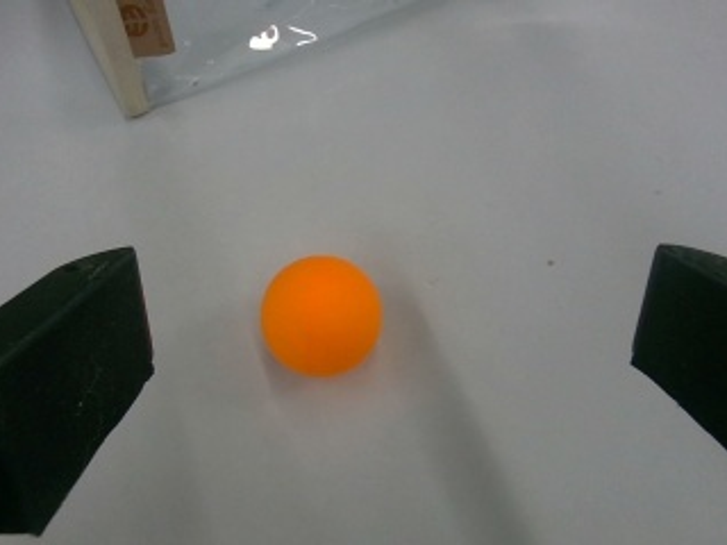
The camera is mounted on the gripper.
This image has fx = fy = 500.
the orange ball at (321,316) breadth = 3.8 centimeters
